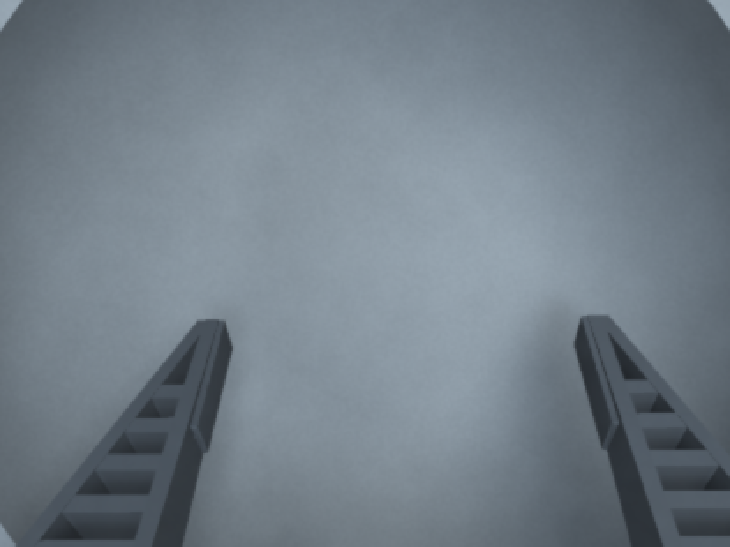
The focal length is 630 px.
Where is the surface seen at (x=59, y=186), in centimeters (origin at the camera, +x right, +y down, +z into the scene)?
(-5.5, -1.6, 11.6)

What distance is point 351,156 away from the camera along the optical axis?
0.429 feet

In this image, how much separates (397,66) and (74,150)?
0.062 meters

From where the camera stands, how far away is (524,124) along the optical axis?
4.88 inches

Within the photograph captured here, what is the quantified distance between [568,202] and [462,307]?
31 millimetres

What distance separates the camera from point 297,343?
0.454ft

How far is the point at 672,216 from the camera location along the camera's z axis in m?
0.114

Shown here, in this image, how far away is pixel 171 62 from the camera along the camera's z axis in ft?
0.379

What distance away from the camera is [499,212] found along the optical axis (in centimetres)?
13.1

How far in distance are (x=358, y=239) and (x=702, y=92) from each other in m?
0.069

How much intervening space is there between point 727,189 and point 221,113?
0.094m

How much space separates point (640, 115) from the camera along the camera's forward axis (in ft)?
0.362

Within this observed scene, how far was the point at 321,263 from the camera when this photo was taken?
5.31 inches

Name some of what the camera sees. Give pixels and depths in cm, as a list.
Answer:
- bowl (372, 244): 13.4 cm

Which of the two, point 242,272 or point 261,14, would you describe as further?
point 242,272

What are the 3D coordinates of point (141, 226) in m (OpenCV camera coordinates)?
(-0.045, -0.009, 0.129)
